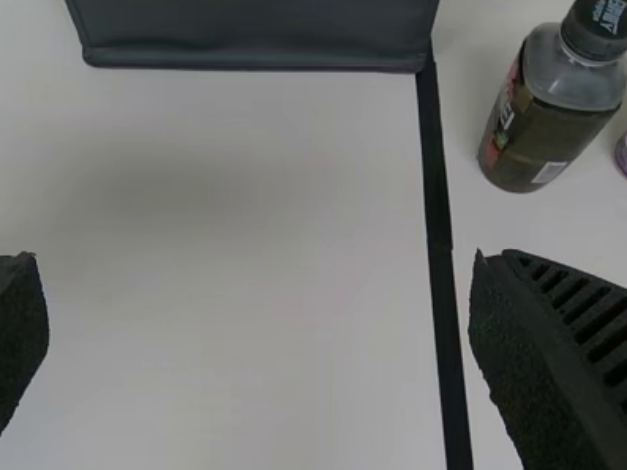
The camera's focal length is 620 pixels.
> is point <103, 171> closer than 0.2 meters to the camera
no
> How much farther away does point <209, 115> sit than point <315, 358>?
0.079 meters
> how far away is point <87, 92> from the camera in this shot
0.523 meters
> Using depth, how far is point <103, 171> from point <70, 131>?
0.049 meters
